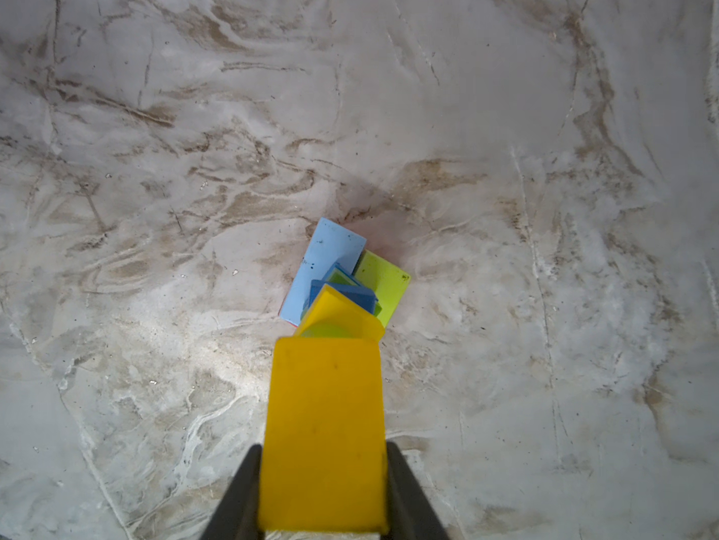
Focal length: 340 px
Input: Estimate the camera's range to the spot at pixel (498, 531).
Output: 29.0 cm.
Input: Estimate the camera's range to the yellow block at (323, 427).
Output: 8.3 cm.
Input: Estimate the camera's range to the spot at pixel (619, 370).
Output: 27.7 cm.
